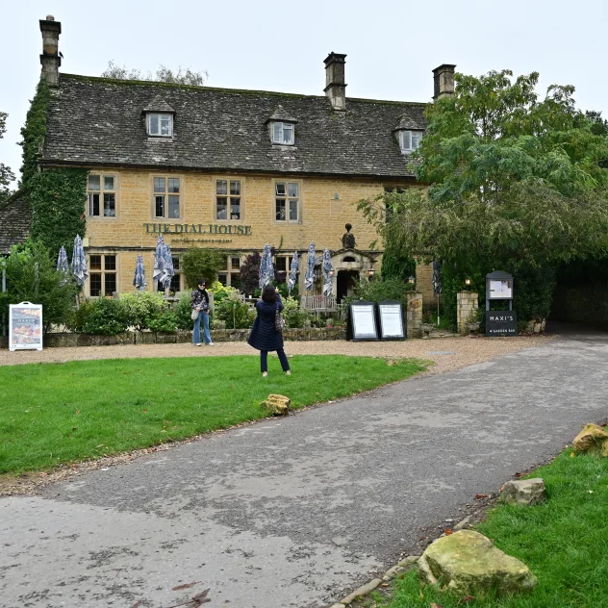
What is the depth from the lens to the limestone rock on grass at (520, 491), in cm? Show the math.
Edge pixels: (500, 495), (545, 490)
Real span parallel to the image plane ≈ 34.2 cm
Span in the image = √((545 − 500)² + (495 − 490)²) = 45 px
Focal length ≈ 710 px
Distance from the camera = focal length × real span / span in the image = 710 × 34.2 / 45 = 539.6 cm
